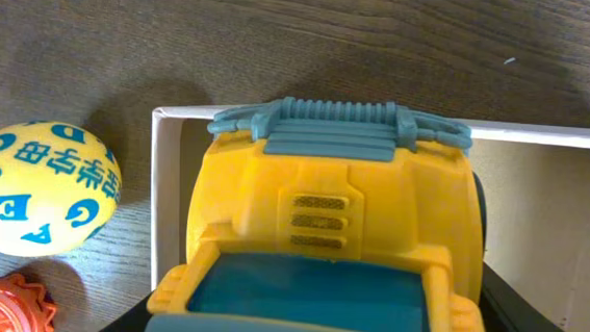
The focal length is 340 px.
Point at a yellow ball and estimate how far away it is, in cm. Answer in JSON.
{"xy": [53, 169], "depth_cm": 14.8}
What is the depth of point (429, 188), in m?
0.066
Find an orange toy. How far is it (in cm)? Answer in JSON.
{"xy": [21, 312], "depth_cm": 19.9}
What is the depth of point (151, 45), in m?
0.189
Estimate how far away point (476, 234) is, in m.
0.067
